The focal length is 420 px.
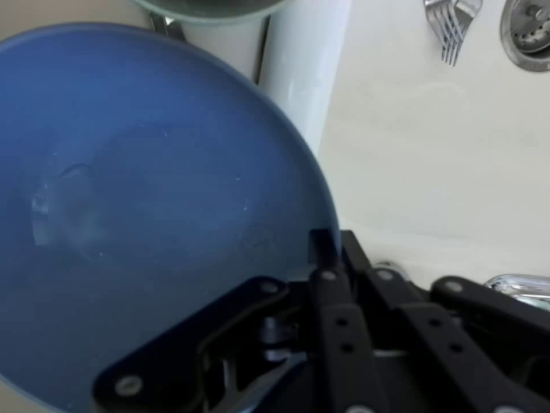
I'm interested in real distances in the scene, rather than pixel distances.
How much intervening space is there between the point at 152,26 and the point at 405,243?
0.215m

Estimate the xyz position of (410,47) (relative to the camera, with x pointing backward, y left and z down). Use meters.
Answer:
(-0.434, -0.137, -0.161)

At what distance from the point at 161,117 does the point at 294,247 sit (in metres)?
0.083

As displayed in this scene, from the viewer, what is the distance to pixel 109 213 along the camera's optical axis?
0.680ft

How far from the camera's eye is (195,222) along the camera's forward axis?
21.0 cm

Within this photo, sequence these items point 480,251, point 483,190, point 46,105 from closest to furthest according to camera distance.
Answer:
point 46,105, point 480,251, point 483,190

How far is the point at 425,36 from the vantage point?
433mm

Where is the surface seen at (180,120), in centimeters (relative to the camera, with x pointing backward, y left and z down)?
(-18.6, 4.2, -3.8)

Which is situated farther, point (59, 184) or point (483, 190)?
point (483, 190)

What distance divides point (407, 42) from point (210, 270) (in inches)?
13.32

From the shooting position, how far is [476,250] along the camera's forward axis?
310 mm

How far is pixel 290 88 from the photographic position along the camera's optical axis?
239mm

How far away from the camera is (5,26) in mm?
220

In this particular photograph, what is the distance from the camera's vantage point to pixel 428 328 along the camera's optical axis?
0.315 ft

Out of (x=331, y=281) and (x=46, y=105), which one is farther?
(x=46, y=105)

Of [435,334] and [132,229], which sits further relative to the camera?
[132,229]

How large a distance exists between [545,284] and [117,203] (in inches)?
12.05

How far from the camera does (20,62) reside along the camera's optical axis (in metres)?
0.149

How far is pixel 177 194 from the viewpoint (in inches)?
8.09

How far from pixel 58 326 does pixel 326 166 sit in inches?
12.29

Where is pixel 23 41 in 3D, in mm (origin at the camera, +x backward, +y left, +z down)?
(-142, 87, -57)

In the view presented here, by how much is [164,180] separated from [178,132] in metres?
0.027

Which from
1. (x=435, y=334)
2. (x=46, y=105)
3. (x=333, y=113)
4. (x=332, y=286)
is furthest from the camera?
(x=333, y=113)
